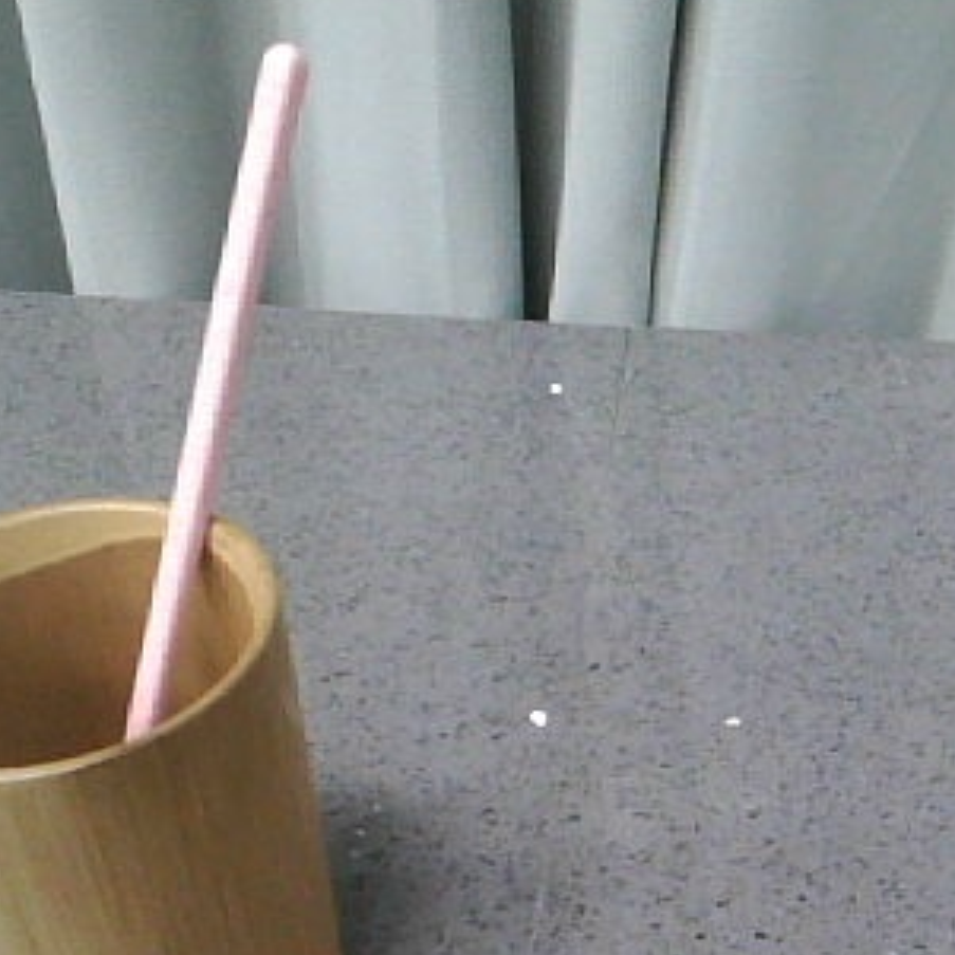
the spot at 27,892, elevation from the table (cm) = 10.2
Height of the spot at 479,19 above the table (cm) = 11.5
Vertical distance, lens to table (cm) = 32.1
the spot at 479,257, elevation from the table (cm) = 2.4
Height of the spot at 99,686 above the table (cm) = 8.6
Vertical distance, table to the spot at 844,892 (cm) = 0.0
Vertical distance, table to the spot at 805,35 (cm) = 11.5
